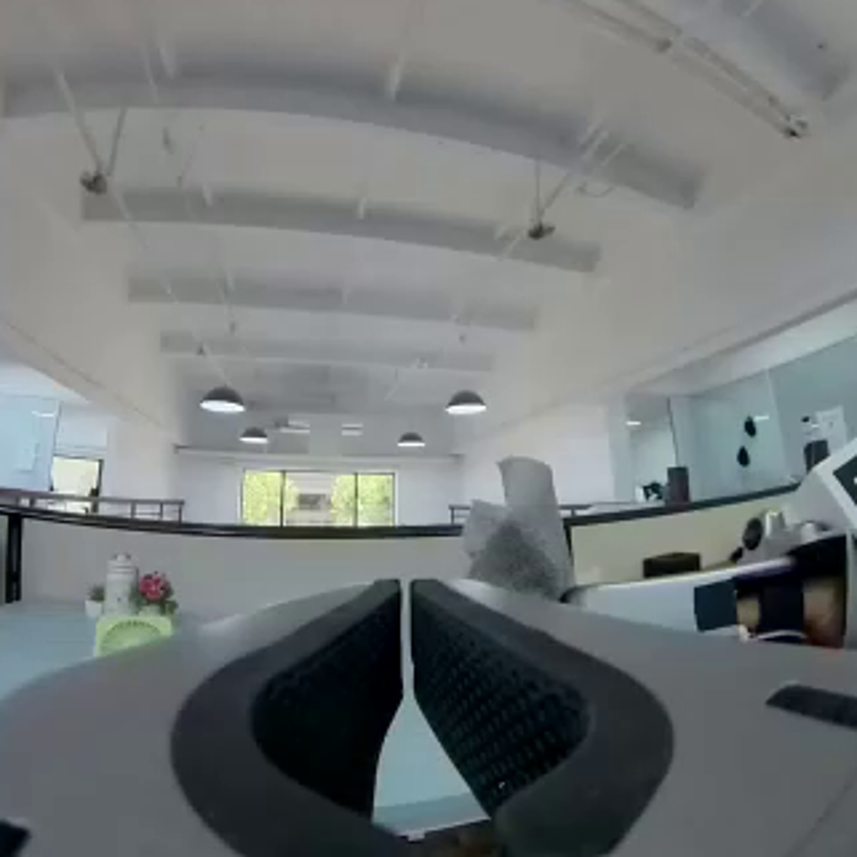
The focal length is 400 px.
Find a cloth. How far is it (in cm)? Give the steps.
Location: (521, 537)
Edges: (463, 538), (561, 524)
Apparent size = √((561 - 463)² + (538 - 524)²) = 99 px
Physical size ≈ 5.0 cm
Distance = focal length · physical size / apparent size = 400 · 5.0 / 99 = 20.2 cm
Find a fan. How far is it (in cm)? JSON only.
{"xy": [132, 631], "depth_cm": 55.9}
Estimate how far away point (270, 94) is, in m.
2.272
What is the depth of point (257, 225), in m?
3.548
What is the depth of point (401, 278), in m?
4.781
